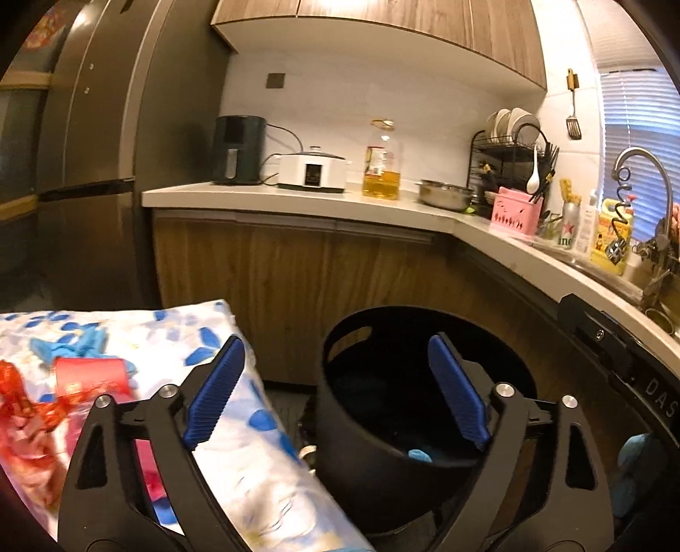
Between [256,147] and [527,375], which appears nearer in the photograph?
[527,375]

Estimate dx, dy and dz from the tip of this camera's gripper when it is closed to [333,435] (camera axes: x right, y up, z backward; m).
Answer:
(-0.003, -0.093, -0.041)

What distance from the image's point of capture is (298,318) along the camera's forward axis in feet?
2.702

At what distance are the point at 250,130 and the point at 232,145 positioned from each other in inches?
4.05

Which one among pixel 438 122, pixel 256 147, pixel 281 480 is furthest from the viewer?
pixel 438 122

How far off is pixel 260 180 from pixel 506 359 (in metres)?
1.135

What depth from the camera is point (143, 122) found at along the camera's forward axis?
1.779 ft

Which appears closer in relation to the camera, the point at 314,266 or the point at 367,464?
the point at 367,464

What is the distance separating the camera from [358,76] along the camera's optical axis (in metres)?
1.016

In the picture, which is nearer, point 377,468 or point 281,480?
point 377,468

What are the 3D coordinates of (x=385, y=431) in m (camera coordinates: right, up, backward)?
(0.087, -0.290, -0.395)

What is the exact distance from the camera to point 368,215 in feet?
2.292

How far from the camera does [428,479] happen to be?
12.3cm

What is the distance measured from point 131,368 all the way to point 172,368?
0.059 meters

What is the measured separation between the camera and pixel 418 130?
1.121 m

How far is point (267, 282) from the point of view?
0.775m

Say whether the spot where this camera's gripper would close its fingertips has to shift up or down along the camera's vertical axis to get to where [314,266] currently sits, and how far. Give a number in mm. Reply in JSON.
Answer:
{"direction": "up", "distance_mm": 47}

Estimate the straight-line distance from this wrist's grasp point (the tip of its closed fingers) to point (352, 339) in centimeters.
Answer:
19.4

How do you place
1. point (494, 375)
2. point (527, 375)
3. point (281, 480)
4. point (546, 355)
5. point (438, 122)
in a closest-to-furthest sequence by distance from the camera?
point (281, 480) → point (527, 375) → point (494, 375) → point (546, 355) → point (438, 122)

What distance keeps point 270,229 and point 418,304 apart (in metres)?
0.520

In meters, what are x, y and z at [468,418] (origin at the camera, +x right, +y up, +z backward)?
(0.043, -0.049, -0.067)

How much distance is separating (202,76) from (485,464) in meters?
1.297

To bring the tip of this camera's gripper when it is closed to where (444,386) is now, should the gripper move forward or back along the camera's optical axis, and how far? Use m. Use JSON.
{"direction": "back", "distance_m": 0.039}

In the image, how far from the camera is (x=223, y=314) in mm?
394

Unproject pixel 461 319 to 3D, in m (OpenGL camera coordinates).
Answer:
(0.160, -0.064, -0.303)

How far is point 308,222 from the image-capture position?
718 millimetres

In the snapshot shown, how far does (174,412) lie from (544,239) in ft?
3.817
